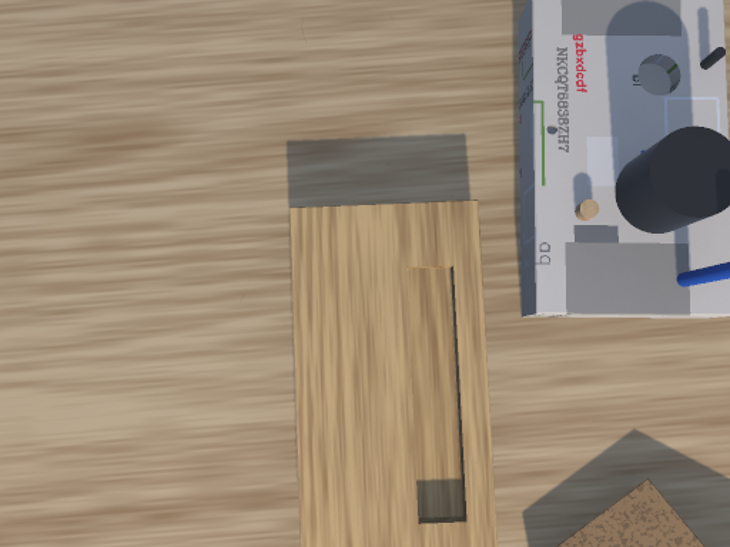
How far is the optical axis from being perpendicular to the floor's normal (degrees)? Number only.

85

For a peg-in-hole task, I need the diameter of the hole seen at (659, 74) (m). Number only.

0.017

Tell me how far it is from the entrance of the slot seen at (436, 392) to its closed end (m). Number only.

0.010

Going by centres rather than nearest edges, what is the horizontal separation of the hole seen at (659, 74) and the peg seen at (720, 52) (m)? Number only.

0.019

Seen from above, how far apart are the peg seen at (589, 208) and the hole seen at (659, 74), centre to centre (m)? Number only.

0.063

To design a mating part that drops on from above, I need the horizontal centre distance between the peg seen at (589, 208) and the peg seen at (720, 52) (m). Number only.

0.077

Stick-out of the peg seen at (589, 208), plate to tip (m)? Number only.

0.007

